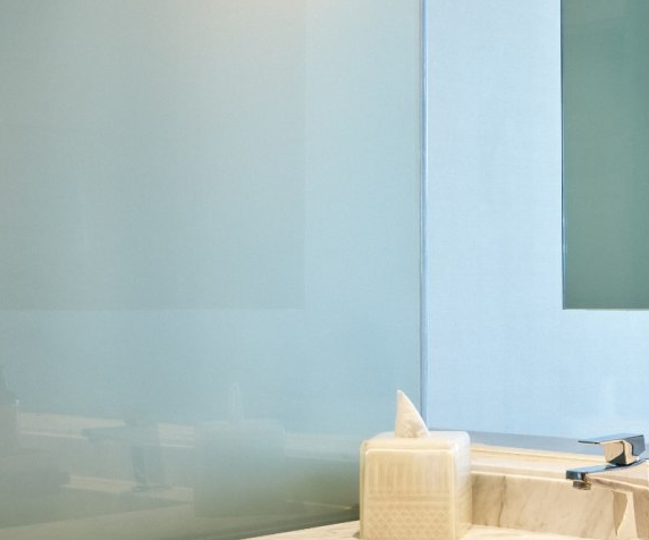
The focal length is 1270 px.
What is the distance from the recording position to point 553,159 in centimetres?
187

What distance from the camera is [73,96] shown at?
5.19 feet

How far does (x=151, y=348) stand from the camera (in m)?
1.66

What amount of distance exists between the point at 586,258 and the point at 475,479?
0.35 meters

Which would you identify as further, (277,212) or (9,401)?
(277,212)

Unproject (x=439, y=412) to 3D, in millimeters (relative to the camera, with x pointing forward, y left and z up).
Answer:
(1999, -180, -223)

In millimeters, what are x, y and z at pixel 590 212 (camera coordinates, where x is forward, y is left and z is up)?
(1830, -384, 83)

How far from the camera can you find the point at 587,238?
1.83m

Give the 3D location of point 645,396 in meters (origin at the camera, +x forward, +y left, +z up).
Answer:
(1.74, -0.44, -0.17)

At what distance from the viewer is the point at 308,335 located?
185cm

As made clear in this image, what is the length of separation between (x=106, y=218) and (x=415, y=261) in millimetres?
569

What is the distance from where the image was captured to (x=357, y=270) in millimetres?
1914

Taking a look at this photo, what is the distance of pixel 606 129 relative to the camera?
1812 millimetres

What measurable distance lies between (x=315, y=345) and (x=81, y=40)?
56 centimetres

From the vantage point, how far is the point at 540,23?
6.19ft

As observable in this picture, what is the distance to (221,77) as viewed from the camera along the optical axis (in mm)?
1740

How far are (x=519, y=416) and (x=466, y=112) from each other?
47 centimetres

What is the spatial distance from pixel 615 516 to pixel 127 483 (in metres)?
0.62

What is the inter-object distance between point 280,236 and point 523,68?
1.48 feet

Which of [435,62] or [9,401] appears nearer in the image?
[9,401]

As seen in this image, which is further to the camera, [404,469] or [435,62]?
[435,62]
